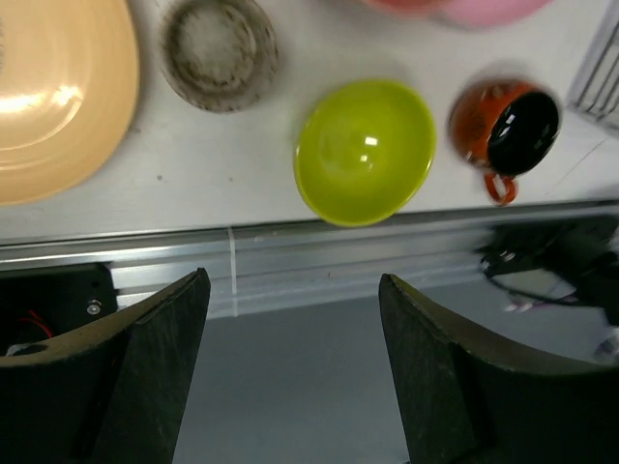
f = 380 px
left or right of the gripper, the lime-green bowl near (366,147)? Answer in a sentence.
The lateral correction needed for the lime-green bowl near (366,147) is to the right.

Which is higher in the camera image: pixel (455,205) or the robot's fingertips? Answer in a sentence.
Pixel (455,205) is higher in the camera image.

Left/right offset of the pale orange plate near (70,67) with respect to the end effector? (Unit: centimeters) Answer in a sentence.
The lateral offset of the pale orange plate near (70,67) from the gripper fingertips is 15 centimeters left.

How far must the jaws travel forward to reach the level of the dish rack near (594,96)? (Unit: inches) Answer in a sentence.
Projected onto the approach axis, the distance from the fingertips to the dish rack near (594,96) comes to 11 inches.

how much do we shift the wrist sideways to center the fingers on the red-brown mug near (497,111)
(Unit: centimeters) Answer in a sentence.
With respect to the gripper tips, the lateral displacement of the red-brown mug near (497,111) is 15 centimeters right.

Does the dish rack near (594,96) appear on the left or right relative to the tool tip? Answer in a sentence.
Horizontally, the dish rack near (594,96) is offset from the gripper to the right.

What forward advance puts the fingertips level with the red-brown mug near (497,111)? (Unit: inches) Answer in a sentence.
In the pointing direction, the distance still to close between the jaws and the red-brown mug near (497,111) is 7 inches.

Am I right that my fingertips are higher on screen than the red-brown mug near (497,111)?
No.

